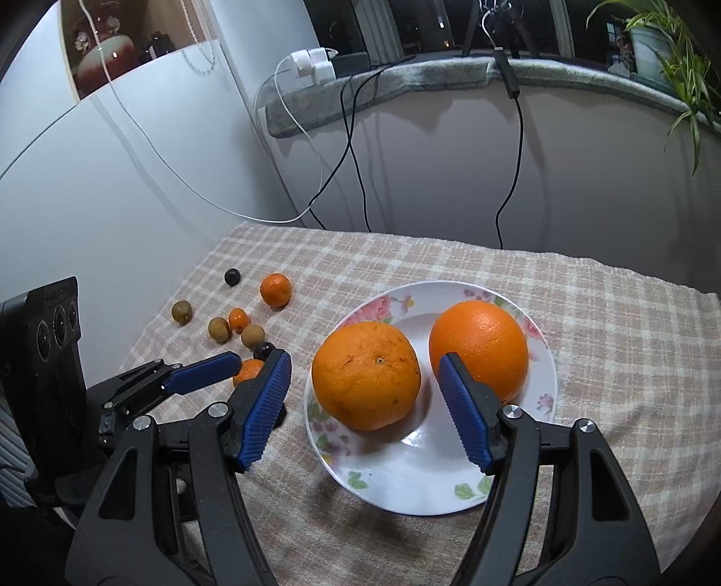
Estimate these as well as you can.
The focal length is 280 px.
Operator: When painting this scene from back to front, would the dark fruit near <231, 275> be painted before the large orange near <366, 371>?
Robot: Yes
Operator: If the image were wrongly displayed as its mirror image, which way would one look from the large orange near <366, 371> to find the dark fruit near <231, 275>, right or left?
Robot: Right
Operator: If the wrist camera were rolled a full turn about its viewing axis before the shot, which side of the dark fruit near <231, 275> would the large orange near <366, 371> appear on, right or left?
Robot: Right
Operator: Suppose scene points in front of the lens get negative z values. Which object's z is the minimum of the two, the dark fruit near <231, 275> or the large orange near <366, 371>?
Robot: The dark fruit
